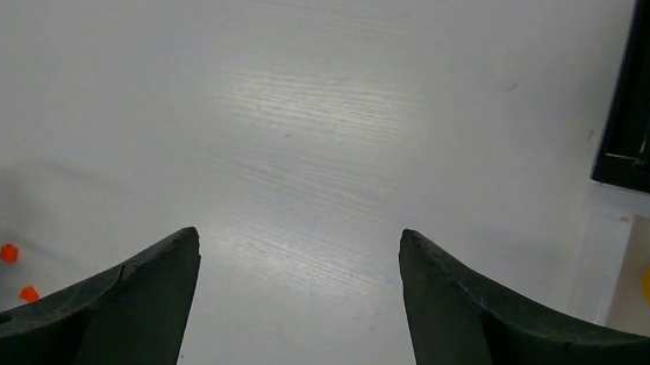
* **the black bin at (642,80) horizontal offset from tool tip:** right: 17.1 centimeters
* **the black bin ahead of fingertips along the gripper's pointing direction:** 10.7 centimeters
